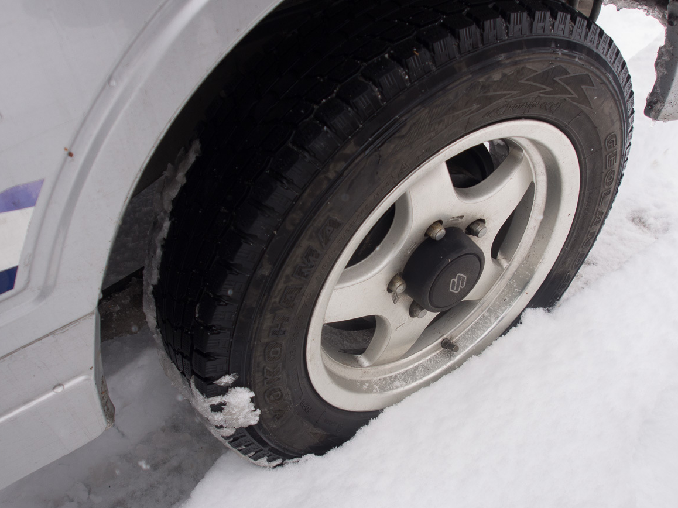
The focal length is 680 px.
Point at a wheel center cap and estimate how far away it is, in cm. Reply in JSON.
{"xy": [444, 271], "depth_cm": 79.9}
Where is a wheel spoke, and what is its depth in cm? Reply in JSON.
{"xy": [499, 191], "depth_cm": 84.2}
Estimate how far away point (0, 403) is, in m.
0.585
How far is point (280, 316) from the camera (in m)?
0.704
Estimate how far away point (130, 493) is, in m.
0.872
